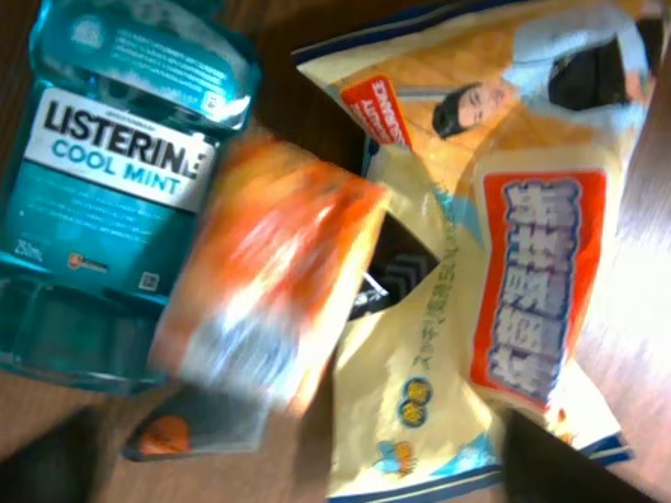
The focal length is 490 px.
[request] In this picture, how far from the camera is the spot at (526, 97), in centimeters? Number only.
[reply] 16.8
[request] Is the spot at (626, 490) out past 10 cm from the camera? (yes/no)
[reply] no
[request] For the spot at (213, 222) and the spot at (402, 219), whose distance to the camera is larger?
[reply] spot at (402, 219)
